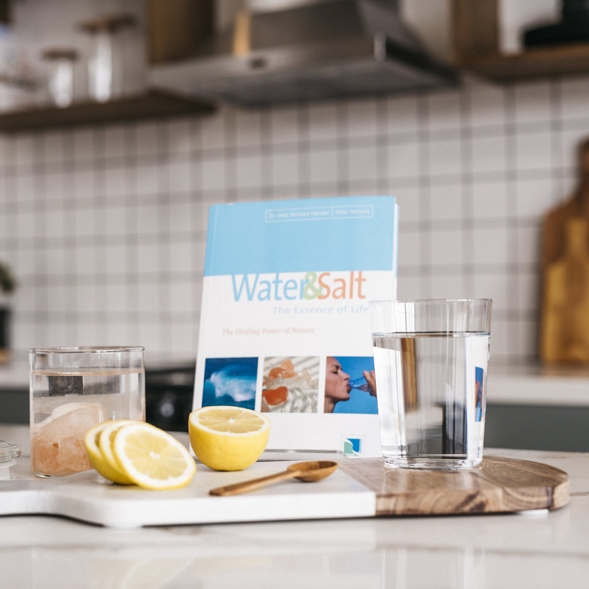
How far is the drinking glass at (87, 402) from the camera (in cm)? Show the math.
Opposite edges: (87, 347), (87, 470)
True span parallel to the image plane ≈ 11.0 cm
Span in the image = 470 - 347 = 123 px
Focal length ≈ 910 px
Distance from the camera = focal length * true span / span in the image = 910 * 11.0 / 123 = 81.4 cm
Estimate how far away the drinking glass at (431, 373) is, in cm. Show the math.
Opposite edges: (431, 299), (431, 468)
True span parallel to the image plane ≈ 14.9 cm
Span in the image = 468 - 299 = 169 px
Distance from the camera = focal length * true span / span in the image = 910 * 14.9 / 169 = 80.2 cm
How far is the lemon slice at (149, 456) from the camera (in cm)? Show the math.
Opposite edges: (114, 456), (192, 456)
True span parallel to the image plane ≈ 6.2 cm
Span in the image = 192 - 114 = 78 px
Distance from the camera = focal length * true span / span in the image = 910 * 6.2 / 78 = 72.3 cm
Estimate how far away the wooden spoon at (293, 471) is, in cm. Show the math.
Opposite edges: (212, 489), (336, 468)
True span parallel to the image plane ≈ 10.2 cm
Span in the image = sqrt((336 - 212)^2 + (489 - 468)^2) = 126 px
Distance from the camera = focal length * true span / span in the image = 910 * 10.2 / 126 = 73.7 cm
